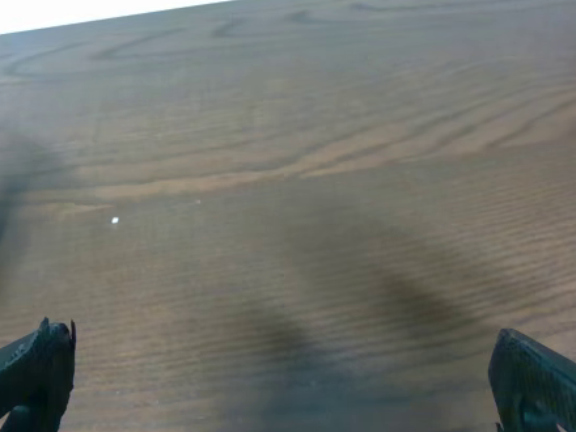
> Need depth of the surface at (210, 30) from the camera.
Around 486 millimeters.
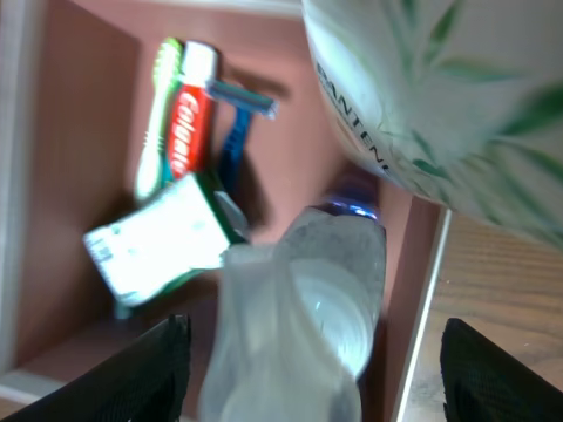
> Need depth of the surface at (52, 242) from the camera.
Around 215 millimeters.
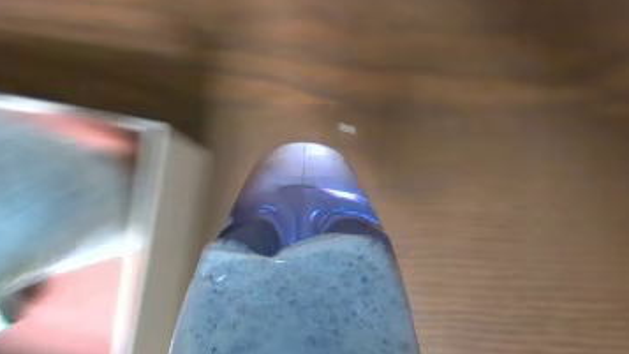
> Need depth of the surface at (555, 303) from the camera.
Around 324 millimeters.
